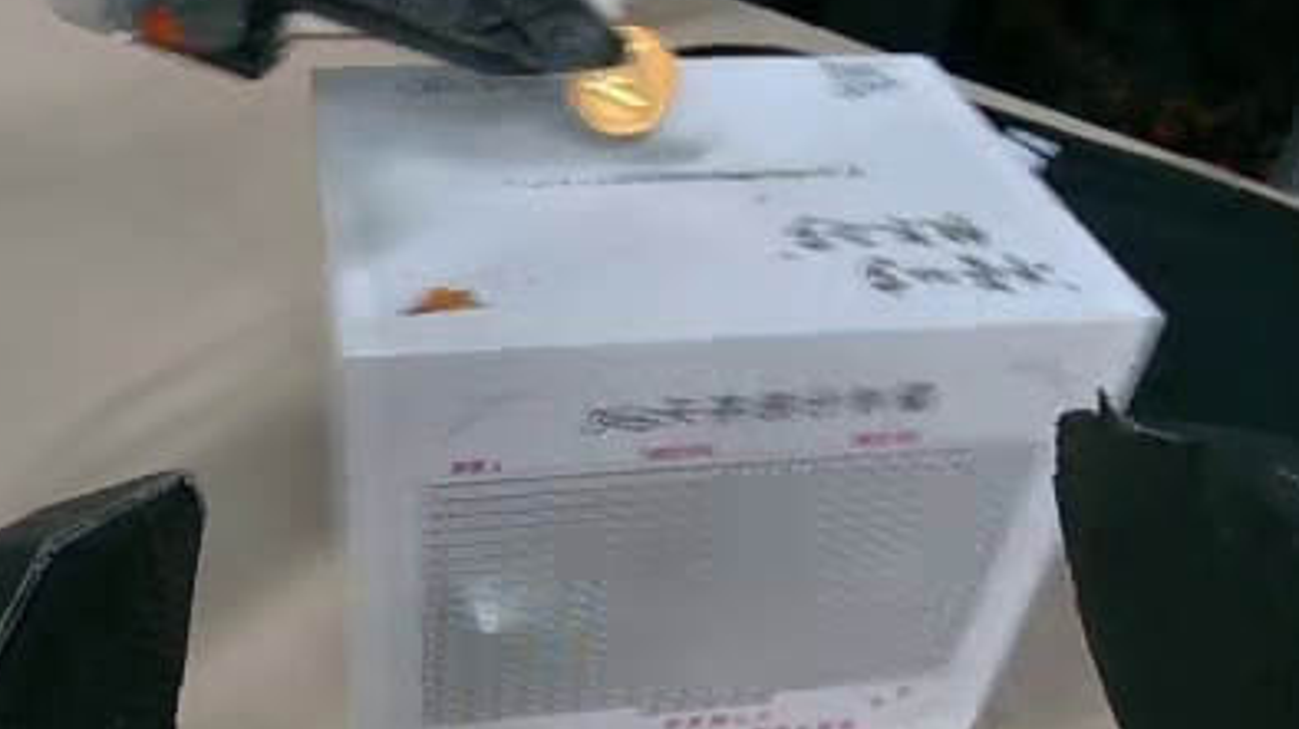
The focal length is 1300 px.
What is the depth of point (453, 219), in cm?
27.5
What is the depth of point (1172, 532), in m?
0.08
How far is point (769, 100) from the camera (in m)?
0.32
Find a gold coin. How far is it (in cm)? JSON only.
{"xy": [621, 100], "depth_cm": 28.9}
